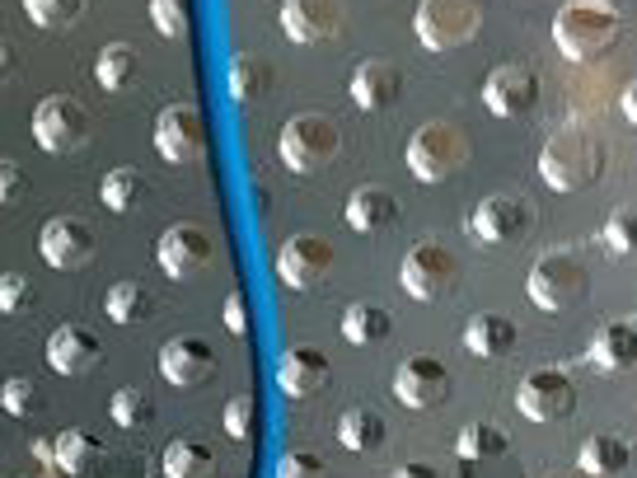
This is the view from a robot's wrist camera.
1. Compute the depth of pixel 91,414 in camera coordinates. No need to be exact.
Looks like 0.24 metres.
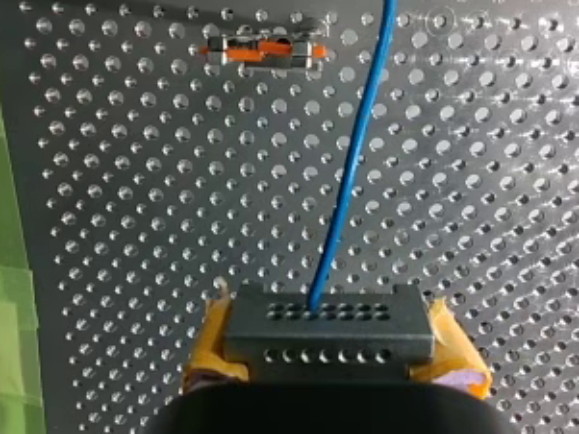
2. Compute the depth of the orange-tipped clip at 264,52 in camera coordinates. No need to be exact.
Looks like 0.19 metres.
